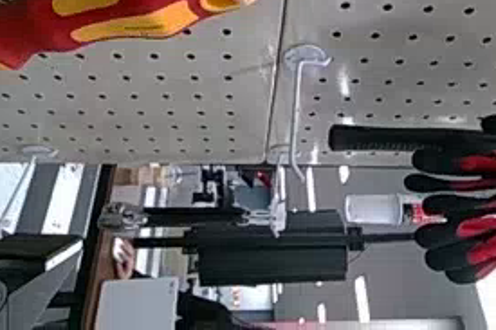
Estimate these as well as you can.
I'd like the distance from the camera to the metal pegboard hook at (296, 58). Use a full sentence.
As far as I can tell, the metal pegboard hook at (296, 58) is 31.2 cm from the camera.
